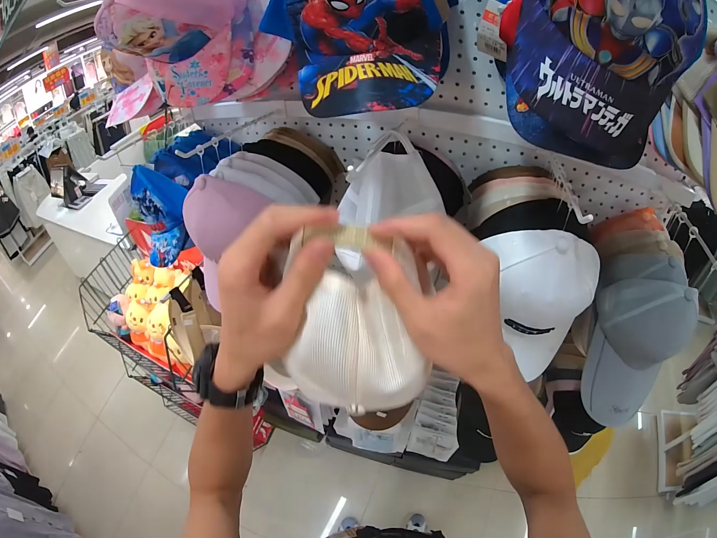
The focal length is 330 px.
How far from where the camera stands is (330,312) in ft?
0.775

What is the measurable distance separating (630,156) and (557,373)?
1.902 feet

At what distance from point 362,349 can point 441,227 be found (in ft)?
0.339

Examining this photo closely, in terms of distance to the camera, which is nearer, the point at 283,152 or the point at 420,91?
the point at 420,91

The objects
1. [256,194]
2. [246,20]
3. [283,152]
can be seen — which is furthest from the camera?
[283,152]

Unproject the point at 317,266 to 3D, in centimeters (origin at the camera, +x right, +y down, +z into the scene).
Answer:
(-2.9, -0.2, 23.6)

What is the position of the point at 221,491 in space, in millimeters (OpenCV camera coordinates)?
(-158, 252, 286)

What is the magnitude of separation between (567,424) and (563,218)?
0.527 metres

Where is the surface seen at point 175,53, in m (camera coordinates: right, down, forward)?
(-0.204, -0.241, 0.263)

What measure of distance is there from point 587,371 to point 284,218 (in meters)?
0.488

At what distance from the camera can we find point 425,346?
0.231 metres

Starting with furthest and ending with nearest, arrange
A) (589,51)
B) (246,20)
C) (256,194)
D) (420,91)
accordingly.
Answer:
(256,194), (246,20), (420,91), (589,51)

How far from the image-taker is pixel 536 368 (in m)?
0.408

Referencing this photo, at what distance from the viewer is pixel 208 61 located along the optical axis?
0.980ft

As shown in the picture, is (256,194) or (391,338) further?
(256,194)

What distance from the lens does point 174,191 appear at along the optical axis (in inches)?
21.32

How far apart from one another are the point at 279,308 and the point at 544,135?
25.6 centimetres

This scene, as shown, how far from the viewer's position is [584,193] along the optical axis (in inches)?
18.79

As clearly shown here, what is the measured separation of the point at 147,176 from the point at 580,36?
66.4 cm

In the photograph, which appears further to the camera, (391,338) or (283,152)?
(283,152)

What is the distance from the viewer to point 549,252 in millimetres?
302

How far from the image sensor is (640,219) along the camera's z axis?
1.257 feet

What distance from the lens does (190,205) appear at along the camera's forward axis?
41.5 centimetres
